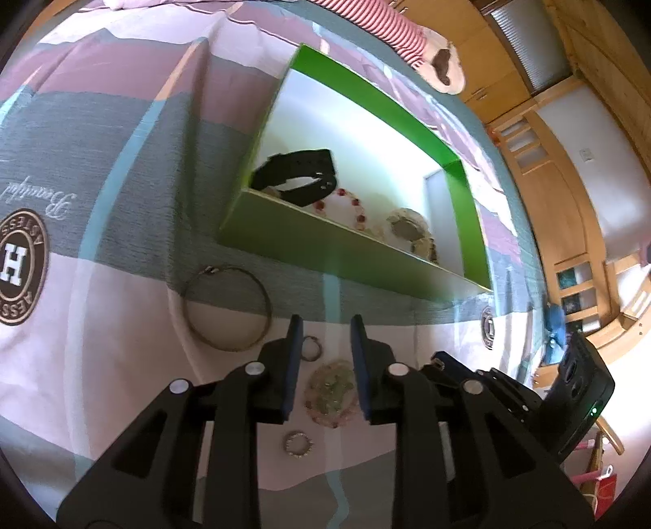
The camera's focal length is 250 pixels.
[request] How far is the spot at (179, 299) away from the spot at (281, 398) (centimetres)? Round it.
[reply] Around 10 cm, point to point.
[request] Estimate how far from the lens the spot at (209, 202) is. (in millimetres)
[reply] The spot at (209, 202) sits about 167 mm away.
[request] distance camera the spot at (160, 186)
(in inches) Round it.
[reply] Depth: 6 in.
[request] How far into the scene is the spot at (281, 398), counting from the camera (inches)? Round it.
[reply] That's 3 in.
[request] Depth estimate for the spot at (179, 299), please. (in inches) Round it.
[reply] Roughly 5 in.
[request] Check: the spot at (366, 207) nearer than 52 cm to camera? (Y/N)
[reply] Y
